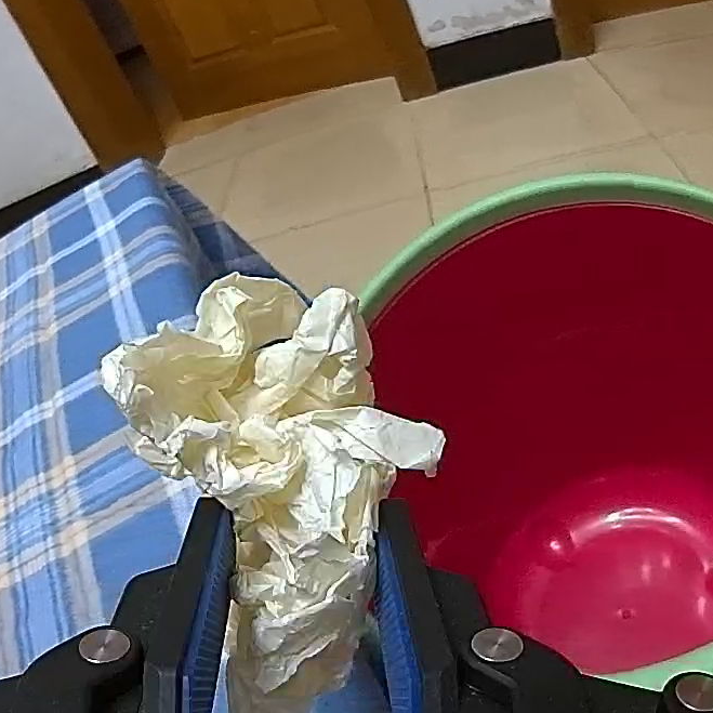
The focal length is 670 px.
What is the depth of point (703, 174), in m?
1.062
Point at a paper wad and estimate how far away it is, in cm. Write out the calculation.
Position in the image: (253, 404)
Endpoints: (223, 278), (360, 637)
Size in pixels = √((360 − 223)² + (637 − 278)²) = 384 px
True size ≈ 7.2 cm
Depth = focal length × true size ÷ size in pixels = 670 × 7.2 ÷ 384 = 12.6 cm
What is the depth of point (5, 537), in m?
0.238
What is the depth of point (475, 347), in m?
0.346
